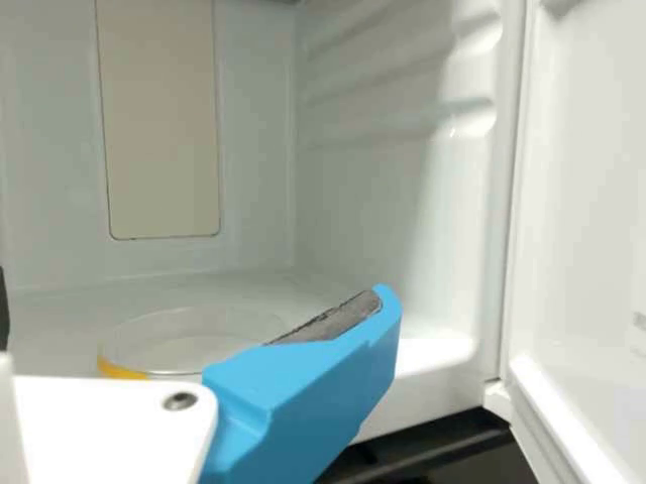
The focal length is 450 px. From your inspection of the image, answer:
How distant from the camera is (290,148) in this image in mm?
442

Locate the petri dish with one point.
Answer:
(193, 338)

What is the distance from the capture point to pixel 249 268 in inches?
17.48

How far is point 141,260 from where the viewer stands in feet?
1.329

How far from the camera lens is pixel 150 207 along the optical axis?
1.313ft

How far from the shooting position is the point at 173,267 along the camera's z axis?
417 mm
